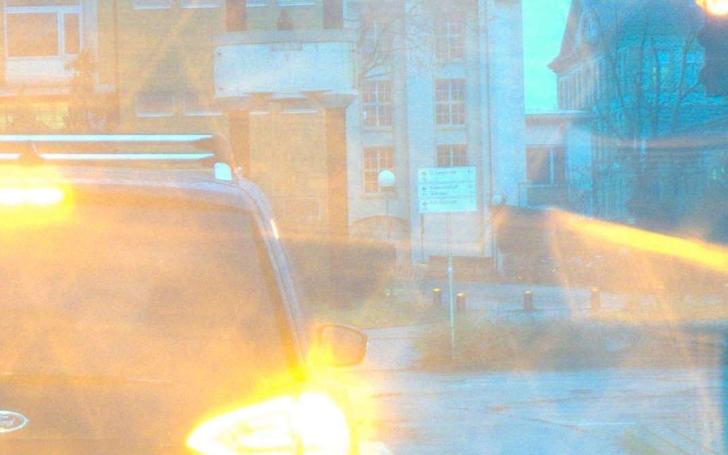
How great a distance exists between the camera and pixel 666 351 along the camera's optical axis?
44.1ft

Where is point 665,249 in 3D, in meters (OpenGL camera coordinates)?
(1.72, -0.13, -13.46)

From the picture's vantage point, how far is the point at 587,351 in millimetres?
13418

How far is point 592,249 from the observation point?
44.4 ft

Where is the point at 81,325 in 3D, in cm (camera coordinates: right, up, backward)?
(-67, -23, -551)

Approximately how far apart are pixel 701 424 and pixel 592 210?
1.36m

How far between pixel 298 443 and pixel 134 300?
1.71ft

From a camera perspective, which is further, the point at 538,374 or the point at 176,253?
the point at 538,374

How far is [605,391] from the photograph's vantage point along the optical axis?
1351 cm

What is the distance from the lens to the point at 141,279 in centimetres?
555

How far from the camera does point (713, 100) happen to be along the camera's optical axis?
1343 centimetres

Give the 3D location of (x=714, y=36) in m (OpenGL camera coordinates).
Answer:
(1.98, 1.07, -13.41)

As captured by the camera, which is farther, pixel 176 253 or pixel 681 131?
pixel 681 131

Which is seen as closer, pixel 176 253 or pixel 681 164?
pixel 176 253

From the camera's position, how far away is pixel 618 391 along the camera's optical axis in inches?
530

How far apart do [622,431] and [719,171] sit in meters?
1.58

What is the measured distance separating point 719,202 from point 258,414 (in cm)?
818

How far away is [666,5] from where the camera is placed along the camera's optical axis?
43.9 ft

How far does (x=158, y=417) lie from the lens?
5.54m

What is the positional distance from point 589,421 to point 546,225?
115 cm

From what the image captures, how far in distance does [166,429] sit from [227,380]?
0.19 m
